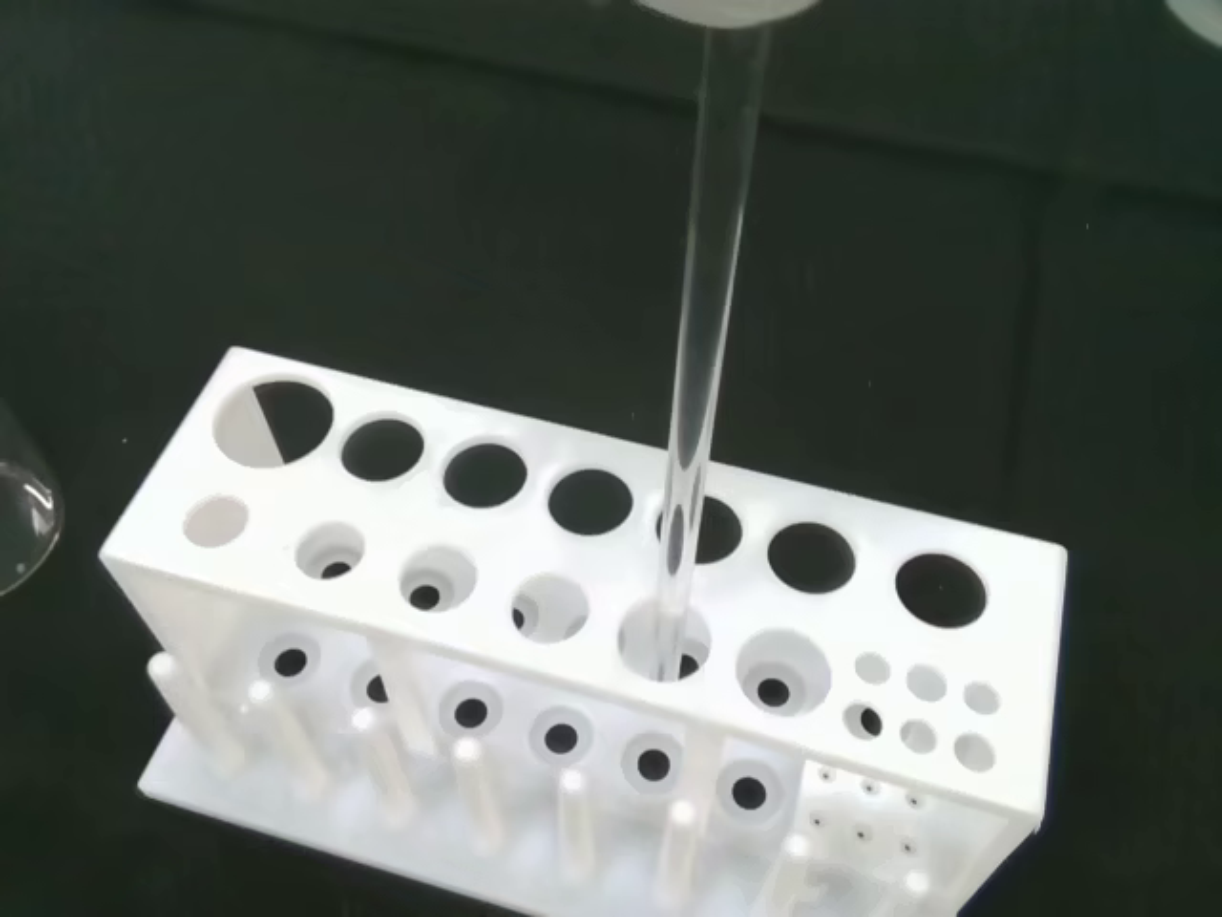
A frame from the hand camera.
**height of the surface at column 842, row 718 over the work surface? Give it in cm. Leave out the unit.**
9.0

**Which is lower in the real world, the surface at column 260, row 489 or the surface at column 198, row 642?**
surface at column 198, row 642

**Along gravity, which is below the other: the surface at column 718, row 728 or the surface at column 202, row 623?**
surface at column 202, row 623

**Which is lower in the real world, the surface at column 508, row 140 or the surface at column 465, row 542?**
surface at column 508, row 140

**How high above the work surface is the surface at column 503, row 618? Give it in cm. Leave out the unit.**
9.3

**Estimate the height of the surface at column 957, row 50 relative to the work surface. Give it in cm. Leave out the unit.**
0.0

